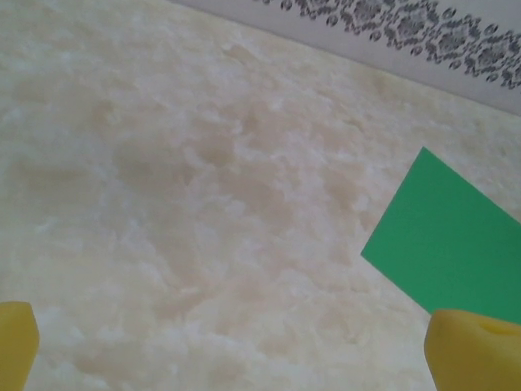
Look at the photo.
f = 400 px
Counting only the direction the gripper points, the paper near (461, 243) is ahead of the jaw tips by 27.2 cm.
Relative to the gripper, the paper near (461, 243) is on the right.
